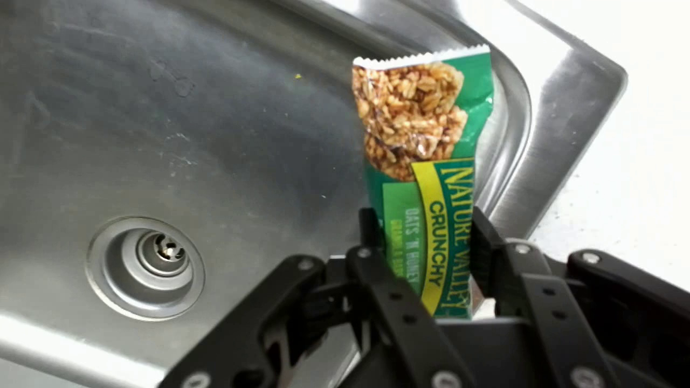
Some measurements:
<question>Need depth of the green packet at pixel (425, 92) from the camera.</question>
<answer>About 5in</answer>
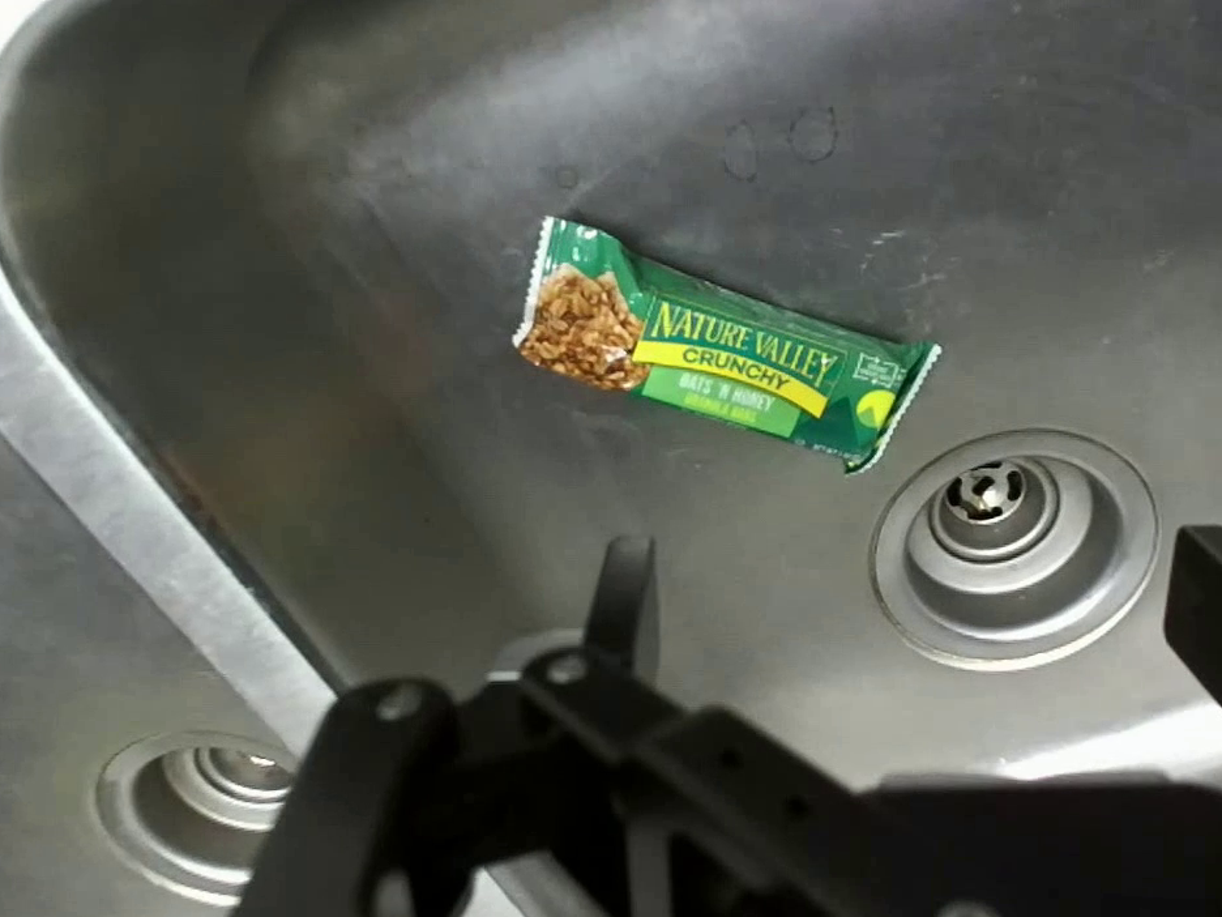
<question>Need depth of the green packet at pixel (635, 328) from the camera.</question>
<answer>About 12in</answer>
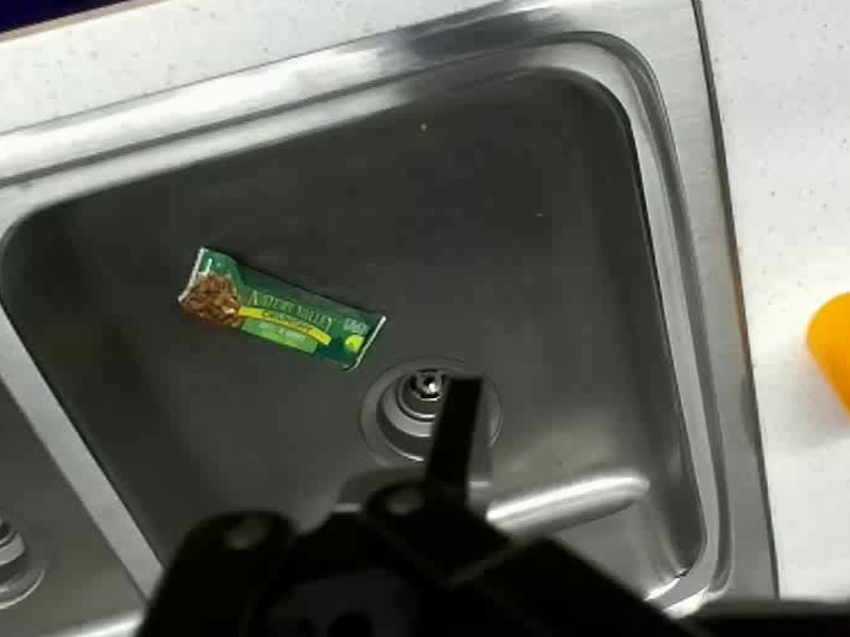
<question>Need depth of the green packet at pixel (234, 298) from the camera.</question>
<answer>About 25in</answer>
